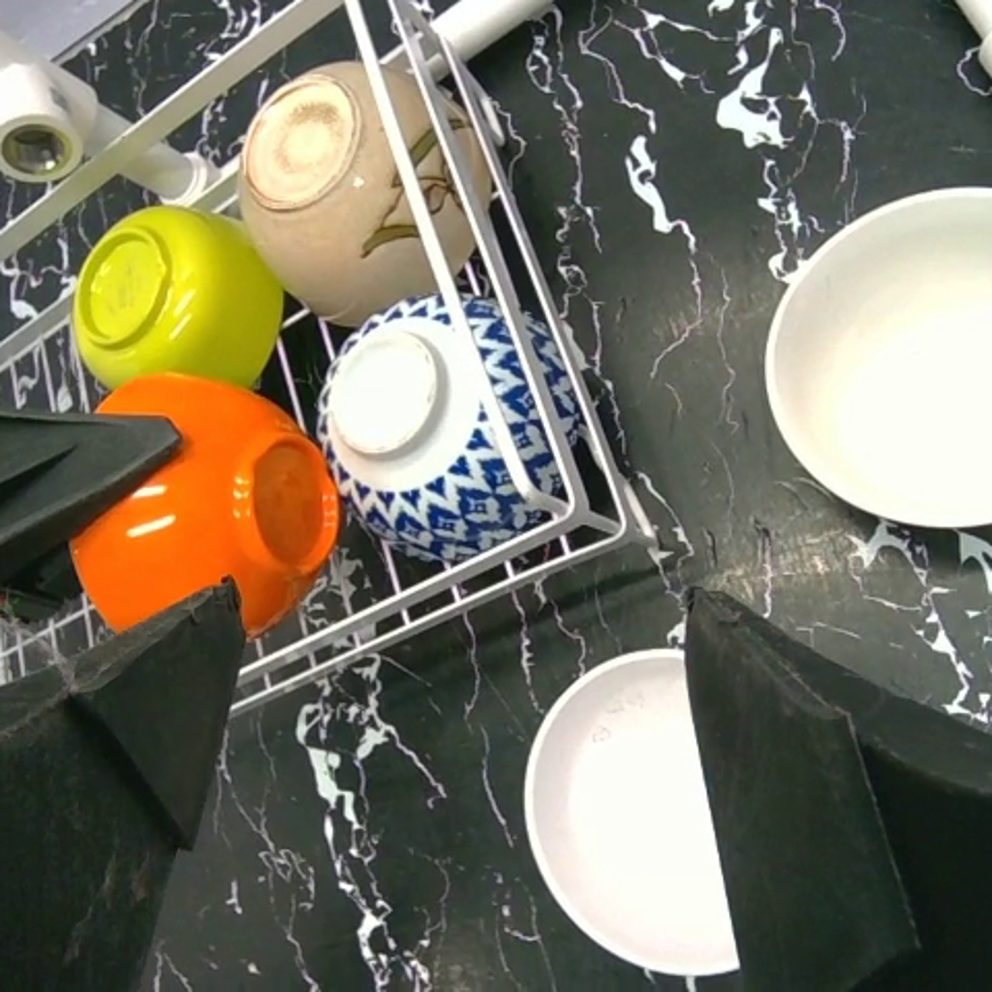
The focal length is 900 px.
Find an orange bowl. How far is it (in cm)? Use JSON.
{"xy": [230, 515], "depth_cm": 31.3}
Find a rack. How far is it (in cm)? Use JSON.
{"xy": [364, 614], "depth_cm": 33.4}
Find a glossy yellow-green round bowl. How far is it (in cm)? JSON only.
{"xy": [176, 311], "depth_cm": 40.9}
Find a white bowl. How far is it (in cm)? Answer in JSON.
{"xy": [962, 331], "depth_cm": 33.4}
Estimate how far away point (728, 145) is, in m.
0.403
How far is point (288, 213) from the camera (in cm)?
36.6
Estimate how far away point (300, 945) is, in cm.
43.4
